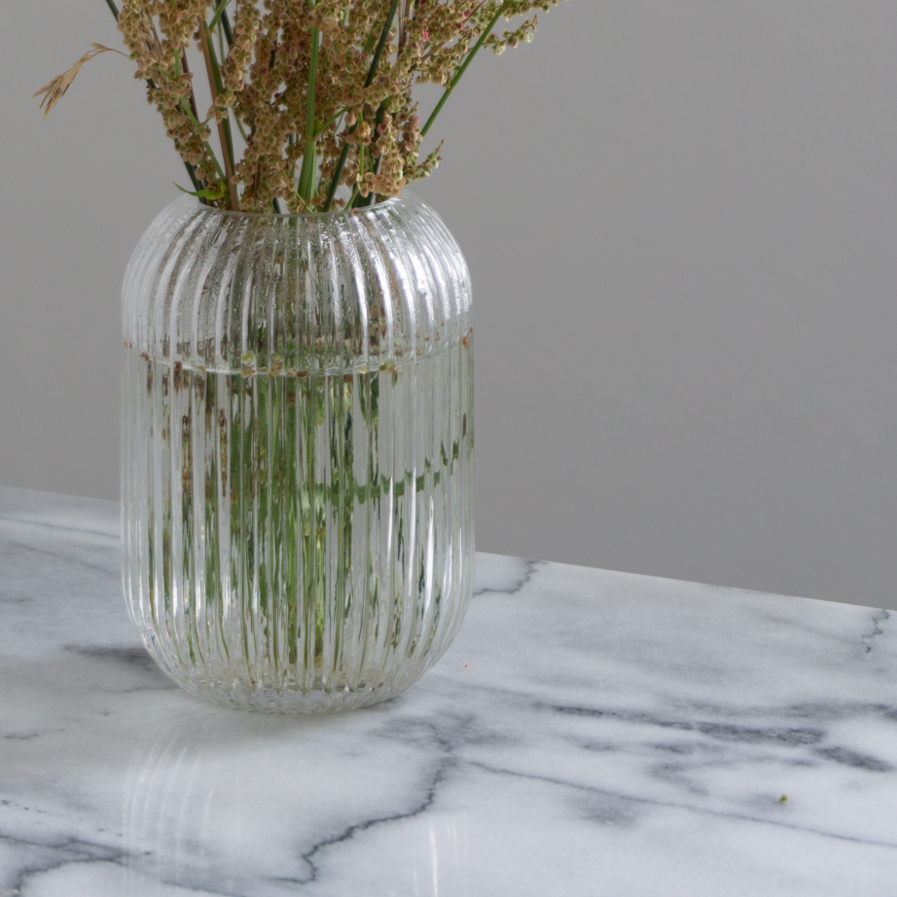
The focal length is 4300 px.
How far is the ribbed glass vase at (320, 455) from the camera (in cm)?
153.9
